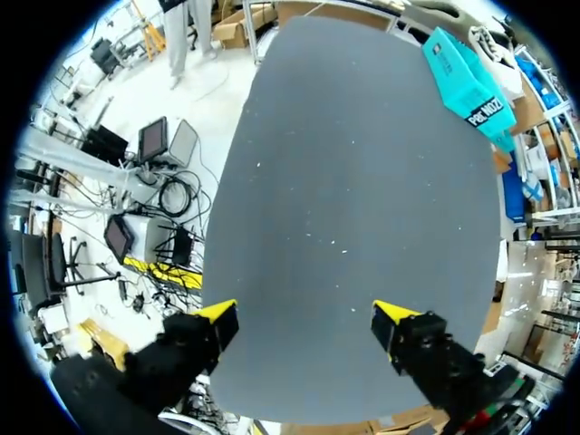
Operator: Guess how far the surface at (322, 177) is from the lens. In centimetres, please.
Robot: 28.9 centimetres
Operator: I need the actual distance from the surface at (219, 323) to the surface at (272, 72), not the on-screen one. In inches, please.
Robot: 17.5 inches
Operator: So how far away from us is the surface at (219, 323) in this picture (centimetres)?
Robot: 7.8 centimetres
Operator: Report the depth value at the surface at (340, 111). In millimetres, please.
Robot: 298 millimetres
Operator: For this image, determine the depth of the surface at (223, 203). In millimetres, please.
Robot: 282 millimetres
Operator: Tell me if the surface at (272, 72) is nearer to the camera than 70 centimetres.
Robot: yes
